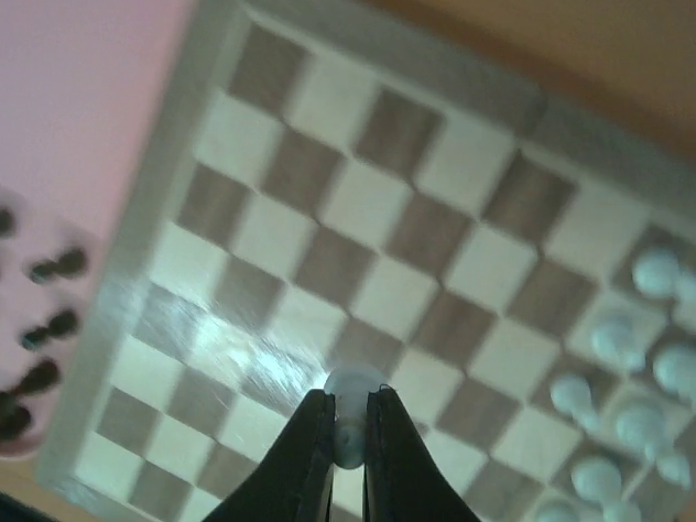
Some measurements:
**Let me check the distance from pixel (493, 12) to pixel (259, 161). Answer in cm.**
11.8cm.

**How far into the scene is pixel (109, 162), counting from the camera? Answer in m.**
0.214m.

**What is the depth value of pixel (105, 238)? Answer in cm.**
22.2cm.

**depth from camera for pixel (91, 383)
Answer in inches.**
8.6in.

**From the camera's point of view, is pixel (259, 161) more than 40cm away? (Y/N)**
N.

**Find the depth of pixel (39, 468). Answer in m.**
0.235m.

